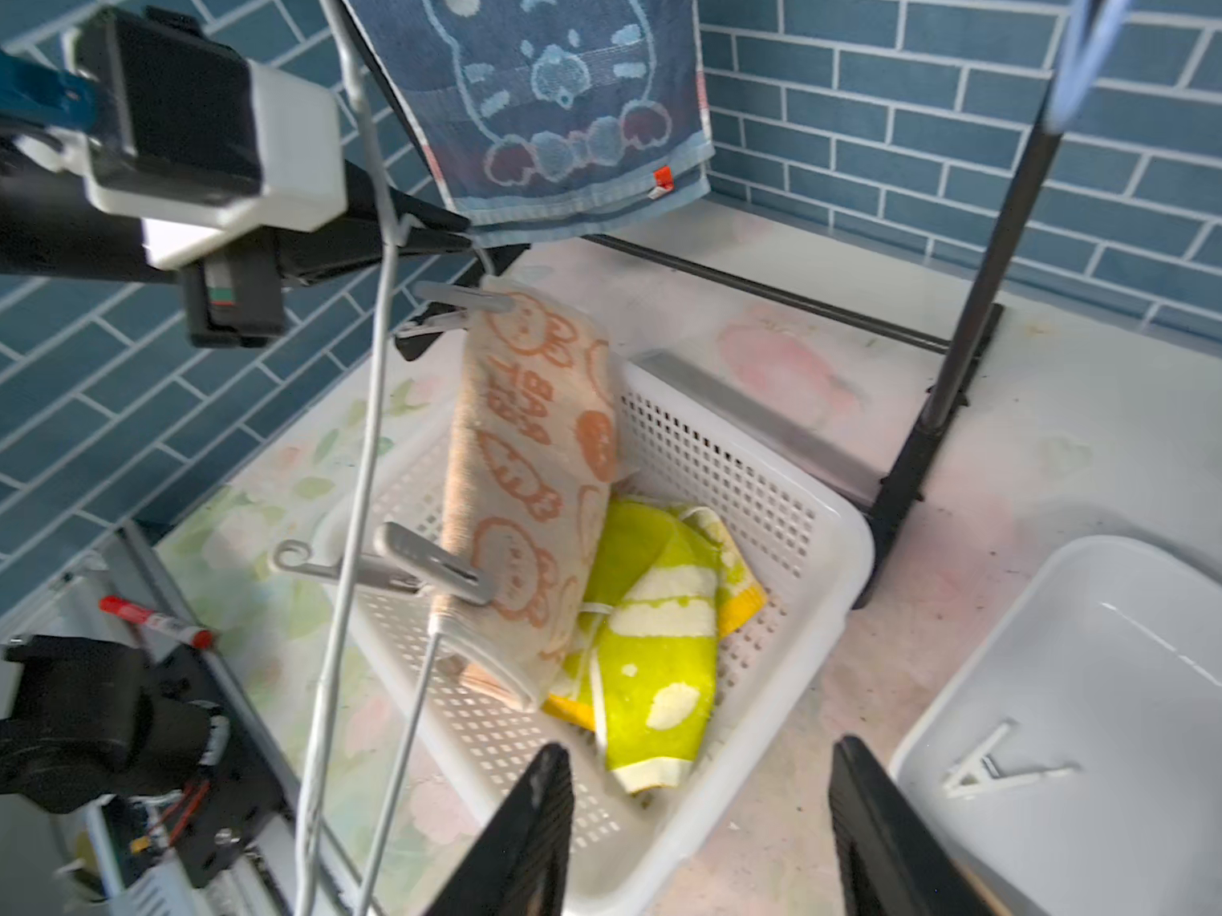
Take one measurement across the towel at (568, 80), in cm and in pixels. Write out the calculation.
Real span ≈ 24.1 cm
Opposite edges: (395, 101), (698, 66)
Span in pixels = √((698 - 395)² + (101 - 66)²) = 305 px
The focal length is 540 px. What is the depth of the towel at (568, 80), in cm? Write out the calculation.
Distance = focal length × real span / span in pixels = 540 × 24.1 / 305 = 42.7 cm
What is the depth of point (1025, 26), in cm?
43.0
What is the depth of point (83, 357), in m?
0.52
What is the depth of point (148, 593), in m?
0.55
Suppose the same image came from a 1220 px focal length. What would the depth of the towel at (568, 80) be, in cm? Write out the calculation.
Distance = focal length × real span / span in pixels = 1220 × 24.1 / 305 = 96.4 cm
